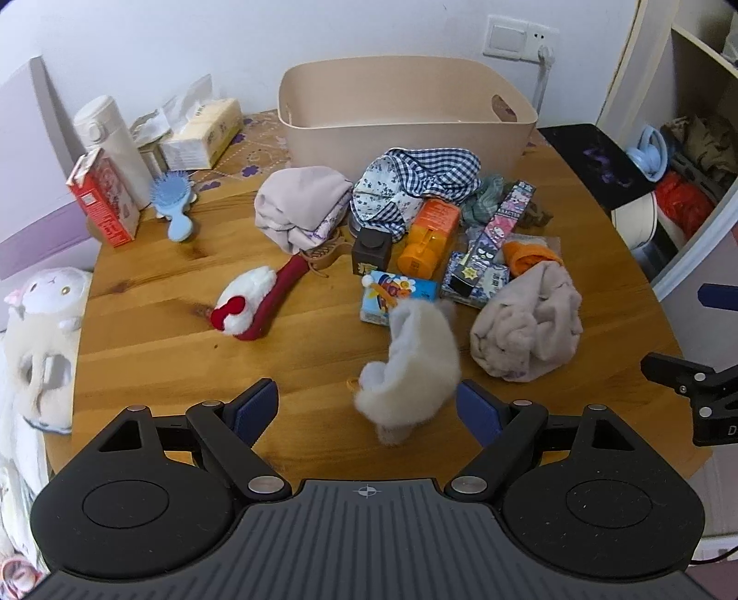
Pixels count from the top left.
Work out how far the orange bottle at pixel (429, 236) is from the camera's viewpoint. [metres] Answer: approx. 0.306 metres
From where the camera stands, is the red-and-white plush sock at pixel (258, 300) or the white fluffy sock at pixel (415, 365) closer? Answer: the white fluffy sock
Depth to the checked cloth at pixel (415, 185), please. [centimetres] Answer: approx. 30.4 centimetres
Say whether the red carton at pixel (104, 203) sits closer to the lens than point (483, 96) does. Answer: yes
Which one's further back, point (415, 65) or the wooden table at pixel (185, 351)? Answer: point (415, 65)
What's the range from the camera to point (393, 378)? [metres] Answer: approx. 0.241 metres
